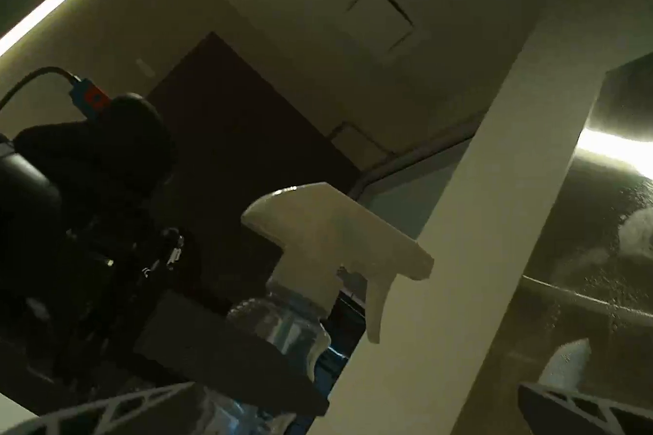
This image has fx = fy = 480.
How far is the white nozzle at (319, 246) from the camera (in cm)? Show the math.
Physical span ≈ 8.0 cm
Edges: (253, 203), (388, 290)
Span in the image = √((388 − 253)² + (290 − 203)²) = 161 px
Distance from the camera = focal length × physical span ÷ span in the image = 480 × 8.0 ÷ 161 = 23.9 cm
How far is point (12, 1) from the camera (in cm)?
174.7
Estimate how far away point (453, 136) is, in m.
1.730
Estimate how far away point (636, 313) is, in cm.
27.1
